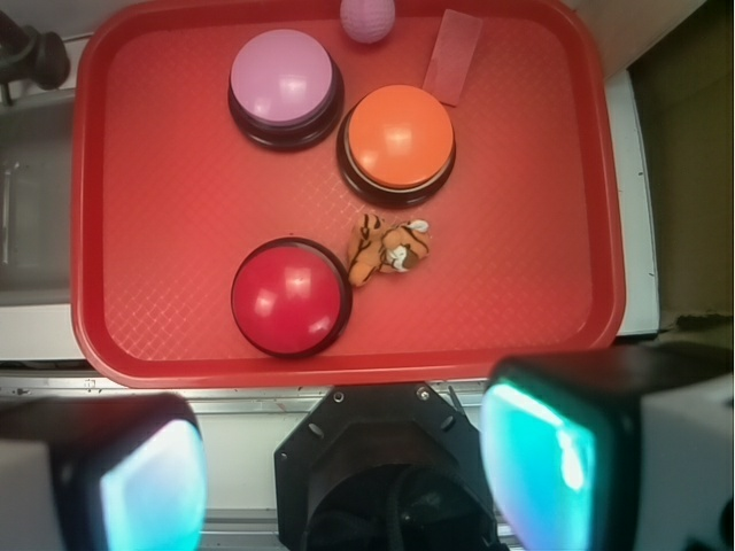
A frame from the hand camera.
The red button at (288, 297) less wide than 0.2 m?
Yes.

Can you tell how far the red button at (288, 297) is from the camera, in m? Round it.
Approx. 0.24 m.

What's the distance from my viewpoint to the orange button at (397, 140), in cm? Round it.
Approx. 25 cm.

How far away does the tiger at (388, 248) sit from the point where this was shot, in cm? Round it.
Approx. 25 cm.

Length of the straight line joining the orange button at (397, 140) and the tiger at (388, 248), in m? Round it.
Approx. 0.07 m.

